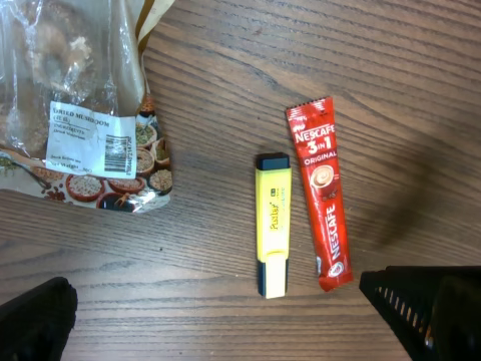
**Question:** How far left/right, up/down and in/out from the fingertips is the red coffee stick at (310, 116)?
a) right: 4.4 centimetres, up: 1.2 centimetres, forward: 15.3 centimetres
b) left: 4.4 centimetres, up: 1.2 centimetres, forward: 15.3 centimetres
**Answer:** a

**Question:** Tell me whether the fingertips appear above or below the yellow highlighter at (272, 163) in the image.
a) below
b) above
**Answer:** a

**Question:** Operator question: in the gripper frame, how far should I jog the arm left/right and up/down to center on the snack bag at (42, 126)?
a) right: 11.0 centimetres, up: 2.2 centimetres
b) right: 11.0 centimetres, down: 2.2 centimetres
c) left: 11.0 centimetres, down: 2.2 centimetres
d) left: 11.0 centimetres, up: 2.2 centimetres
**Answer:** d

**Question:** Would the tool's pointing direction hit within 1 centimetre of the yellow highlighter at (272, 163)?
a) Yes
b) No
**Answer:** b

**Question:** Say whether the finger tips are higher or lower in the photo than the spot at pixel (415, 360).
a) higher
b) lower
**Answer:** a

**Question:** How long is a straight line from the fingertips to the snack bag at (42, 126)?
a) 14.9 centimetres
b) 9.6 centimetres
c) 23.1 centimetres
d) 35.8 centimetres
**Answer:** a

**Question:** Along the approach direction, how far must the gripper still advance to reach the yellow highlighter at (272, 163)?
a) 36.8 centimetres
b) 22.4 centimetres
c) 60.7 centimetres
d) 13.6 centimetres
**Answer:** d

